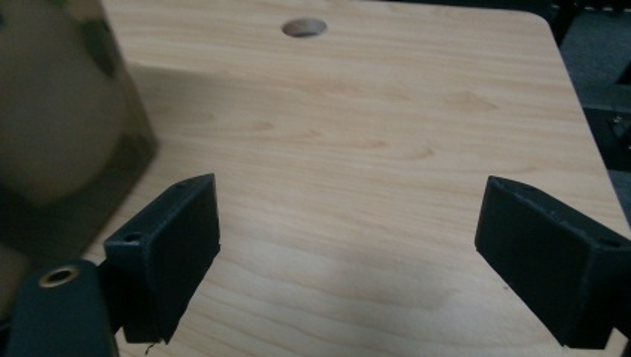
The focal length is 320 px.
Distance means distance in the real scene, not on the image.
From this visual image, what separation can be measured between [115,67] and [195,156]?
0.07m

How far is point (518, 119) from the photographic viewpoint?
0.24 metres

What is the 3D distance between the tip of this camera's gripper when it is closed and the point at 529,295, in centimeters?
5.9

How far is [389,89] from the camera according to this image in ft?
0.89

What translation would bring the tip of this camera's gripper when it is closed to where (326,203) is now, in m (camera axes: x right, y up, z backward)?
(-0.002, -0.009, -0.084)

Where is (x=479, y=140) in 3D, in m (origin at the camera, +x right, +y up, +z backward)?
(0.116, 0.026, -0.226)

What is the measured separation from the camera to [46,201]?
15.6 cm

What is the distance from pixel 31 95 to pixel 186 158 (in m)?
0.10

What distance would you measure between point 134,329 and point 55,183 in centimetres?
13.3

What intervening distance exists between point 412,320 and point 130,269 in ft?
0.42

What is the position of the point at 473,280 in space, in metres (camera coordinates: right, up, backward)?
(0.080, -0.051, -0.161)

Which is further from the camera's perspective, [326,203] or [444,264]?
[326,203]

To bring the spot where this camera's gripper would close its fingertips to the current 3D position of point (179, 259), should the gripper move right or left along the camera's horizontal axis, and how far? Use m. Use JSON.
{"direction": "left", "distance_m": 0.039}

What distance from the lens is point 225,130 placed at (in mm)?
245

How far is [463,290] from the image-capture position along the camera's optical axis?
15.8cm

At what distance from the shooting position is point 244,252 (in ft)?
0.58

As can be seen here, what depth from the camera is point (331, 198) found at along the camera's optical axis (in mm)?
199

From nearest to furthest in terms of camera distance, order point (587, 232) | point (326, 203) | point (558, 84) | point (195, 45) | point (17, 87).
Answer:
point (587, 232) → point (17, 87) → point (326, 203) → point (558, 84) → point (195, 45)

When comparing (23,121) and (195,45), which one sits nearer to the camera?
(23,121)

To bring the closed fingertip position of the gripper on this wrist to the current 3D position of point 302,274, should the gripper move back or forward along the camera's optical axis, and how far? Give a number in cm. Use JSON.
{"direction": "forward", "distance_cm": 5.5}

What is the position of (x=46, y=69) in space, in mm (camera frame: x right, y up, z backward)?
(-120, 49, -144)

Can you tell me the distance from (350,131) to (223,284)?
0.14m

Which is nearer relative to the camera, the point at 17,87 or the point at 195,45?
the point at 17,87

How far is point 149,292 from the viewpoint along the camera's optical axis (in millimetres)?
64

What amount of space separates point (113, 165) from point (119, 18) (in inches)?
11.71

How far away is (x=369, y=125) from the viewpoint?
0.792 feet

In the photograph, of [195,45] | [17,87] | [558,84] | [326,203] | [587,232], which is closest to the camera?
[587,232]
